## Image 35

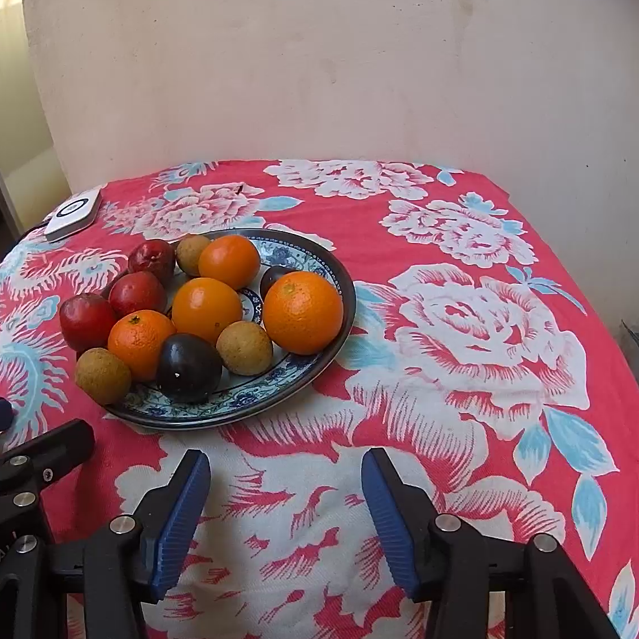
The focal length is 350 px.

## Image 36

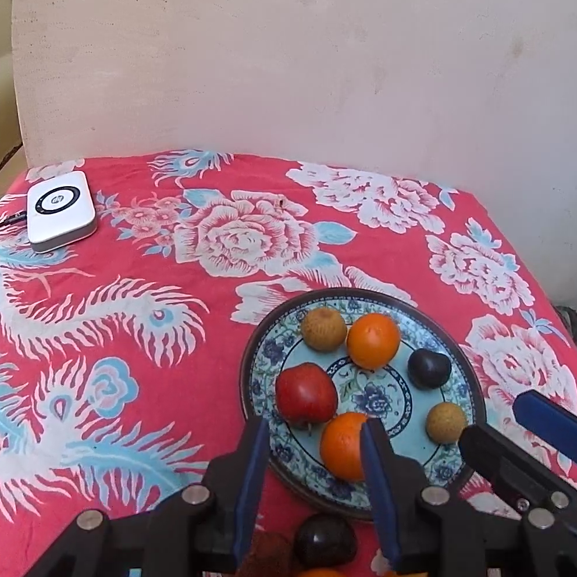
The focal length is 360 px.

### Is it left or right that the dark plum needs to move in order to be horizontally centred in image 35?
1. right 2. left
1.

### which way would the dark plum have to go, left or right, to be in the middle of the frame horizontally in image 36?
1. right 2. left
2.

